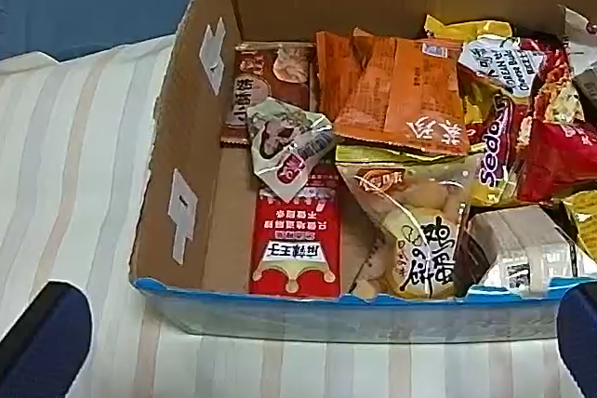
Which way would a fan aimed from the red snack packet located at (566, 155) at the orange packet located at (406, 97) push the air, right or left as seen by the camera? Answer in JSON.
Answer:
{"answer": "left"}
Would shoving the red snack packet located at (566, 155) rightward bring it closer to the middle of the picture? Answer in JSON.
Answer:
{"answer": "no"}
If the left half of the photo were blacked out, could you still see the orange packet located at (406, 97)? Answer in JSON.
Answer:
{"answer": "yes"}
